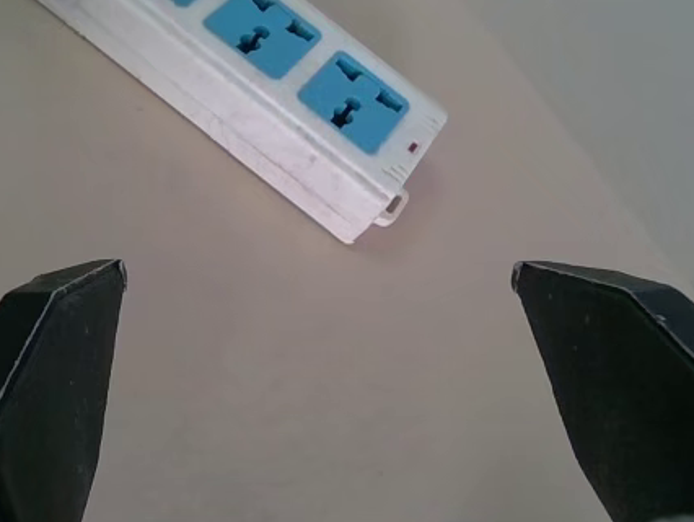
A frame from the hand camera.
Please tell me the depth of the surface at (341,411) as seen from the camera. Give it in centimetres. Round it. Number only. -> 22
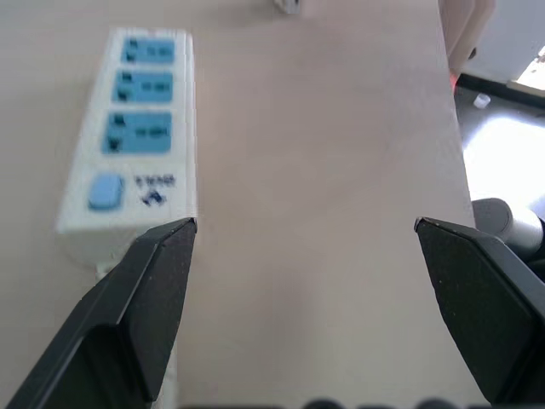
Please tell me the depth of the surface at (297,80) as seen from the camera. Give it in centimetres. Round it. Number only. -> 28
